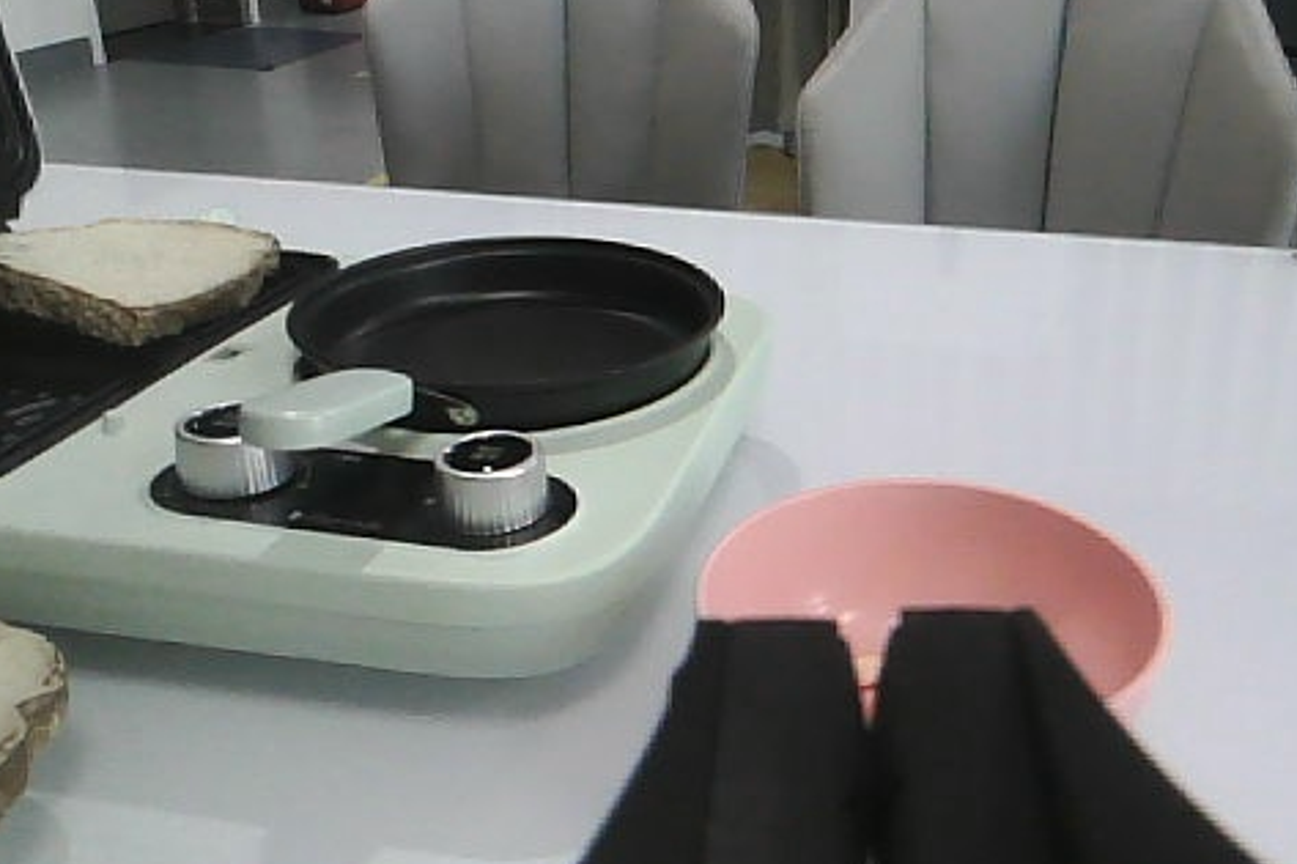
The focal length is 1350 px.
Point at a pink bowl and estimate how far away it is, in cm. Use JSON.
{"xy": [936, 582], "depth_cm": 43.3}
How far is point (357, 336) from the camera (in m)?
0.542
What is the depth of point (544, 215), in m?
0.907
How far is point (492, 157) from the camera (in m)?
1.786
